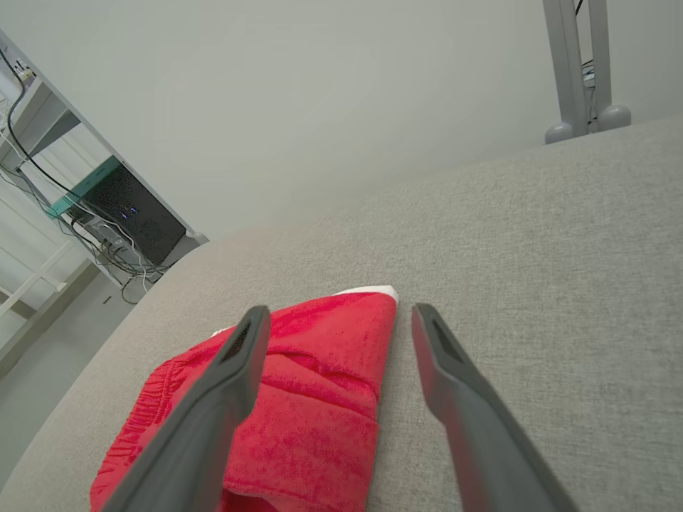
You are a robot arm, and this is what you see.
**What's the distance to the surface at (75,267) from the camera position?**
85.6 in

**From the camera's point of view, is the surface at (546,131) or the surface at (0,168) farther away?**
The surface at (0,168)

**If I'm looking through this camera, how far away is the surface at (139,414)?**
7.8 in

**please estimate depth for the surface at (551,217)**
9.4 in

